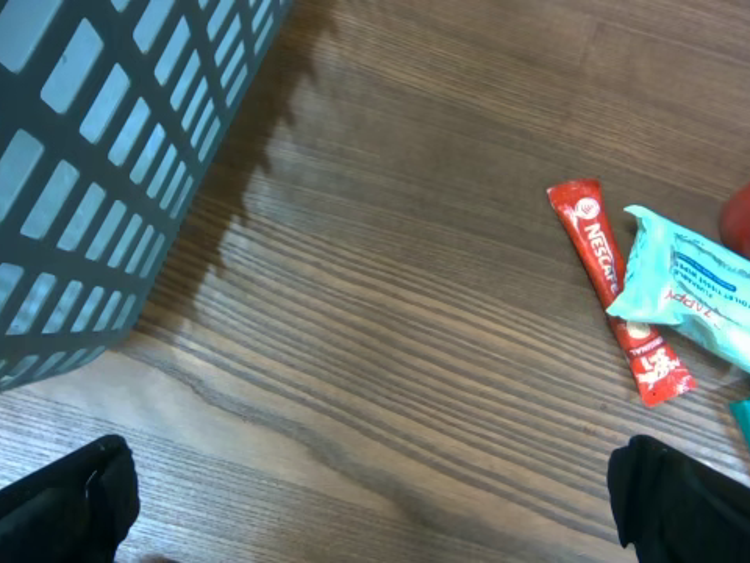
side-to-side offset of the teal packet seen at (697, 290) from fingertips
Give it in cm. 19.0 centimetres to the right
Say whether the arm needs to shift left or right to align with the red stick sachet seen at (663, 376). right
How far away does the red stick sachet seen at (663, 376) sit from the point where this was shot in cm? ~31.7 centimetres
would 10 centimetres of forward travel leave the gripper short of the teal packet seen at (697, 290)
True or false? true
